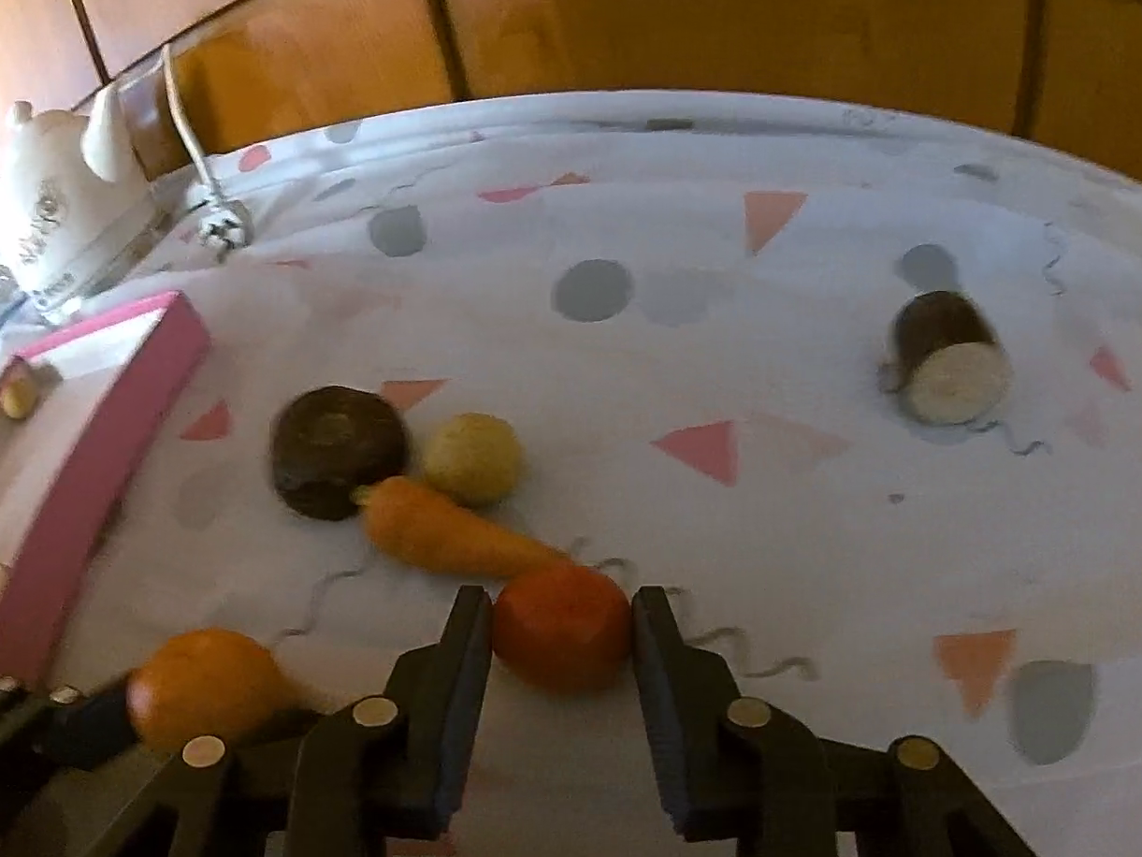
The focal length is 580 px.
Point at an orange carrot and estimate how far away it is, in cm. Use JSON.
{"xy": [413, 524], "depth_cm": 13.6}
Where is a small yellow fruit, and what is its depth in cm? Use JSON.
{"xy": [470, 460], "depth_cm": 14.6}
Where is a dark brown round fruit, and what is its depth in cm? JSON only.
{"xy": [336, 440], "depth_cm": 15.2}
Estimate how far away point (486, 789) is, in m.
0.106
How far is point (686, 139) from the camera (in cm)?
28.0
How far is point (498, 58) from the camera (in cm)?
31.4
